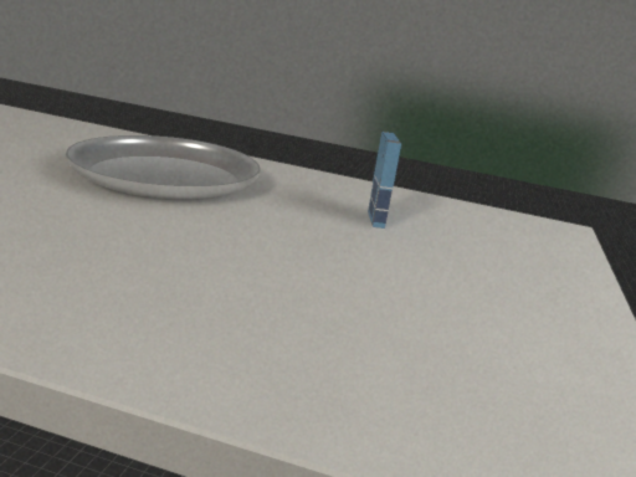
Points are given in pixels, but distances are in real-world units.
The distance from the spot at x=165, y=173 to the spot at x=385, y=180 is 24 centimetres.
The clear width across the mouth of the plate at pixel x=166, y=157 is 19 centimetres.
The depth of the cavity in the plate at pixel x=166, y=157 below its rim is 2 centimetres.
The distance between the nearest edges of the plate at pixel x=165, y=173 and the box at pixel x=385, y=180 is 12 centimetres.
